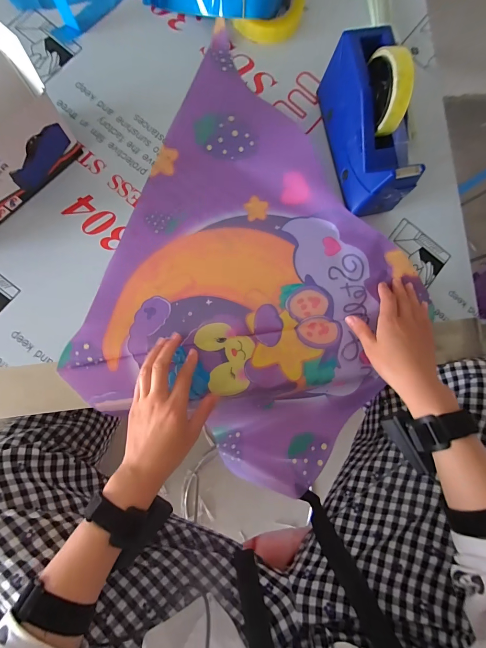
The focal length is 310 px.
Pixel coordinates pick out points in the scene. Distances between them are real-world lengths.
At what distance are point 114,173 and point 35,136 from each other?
0.098 metres

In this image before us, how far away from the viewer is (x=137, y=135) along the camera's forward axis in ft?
1.426

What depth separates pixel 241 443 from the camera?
54.5cm

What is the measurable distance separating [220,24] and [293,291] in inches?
16.28

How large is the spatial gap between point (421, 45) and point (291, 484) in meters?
0.742

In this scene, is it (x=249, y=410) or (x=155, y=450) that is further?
(x=249, y=410)

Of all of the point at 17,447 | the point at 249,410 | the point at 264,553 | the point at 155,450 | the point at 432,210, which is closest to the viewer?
the point at 155,450

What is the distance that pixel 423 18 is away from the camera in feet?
1.648

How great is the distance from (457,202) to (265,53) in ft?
1.223

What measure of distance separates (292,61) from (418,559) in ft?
2.290

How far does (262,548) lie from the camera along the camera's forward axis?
1.407ft

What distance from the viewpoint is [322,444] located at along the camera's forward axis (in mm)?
452

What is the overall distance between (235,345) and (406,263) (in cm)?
28.7

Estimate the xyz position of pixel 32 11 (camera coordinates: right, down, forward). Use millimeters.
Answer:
(-296, -439, 429)

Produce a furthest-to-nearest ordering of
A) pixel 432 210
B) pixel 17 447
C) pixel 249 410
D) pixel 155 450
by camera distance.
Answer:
1. pixel 249 410
2. pixel 432 210
3. pixel 17 447
4. pixel 155 450

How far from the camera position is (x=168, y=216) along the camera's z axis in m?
0.429

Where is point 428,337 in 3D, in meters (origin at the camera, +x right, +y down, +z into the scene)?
(0.234, 0.018, 0.388)

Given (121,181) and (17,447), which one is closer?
(17,447)

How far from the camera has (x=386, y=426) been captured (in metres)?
0.380

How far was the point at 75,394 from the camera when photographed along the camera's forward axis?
0.388m

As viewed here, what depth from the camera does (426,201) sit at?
0.465 meters

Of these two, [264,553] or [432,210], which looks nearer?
[264,553]

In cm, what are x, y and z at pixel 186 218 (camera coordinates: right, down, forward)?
(-8.0, -14.8, 43.0)
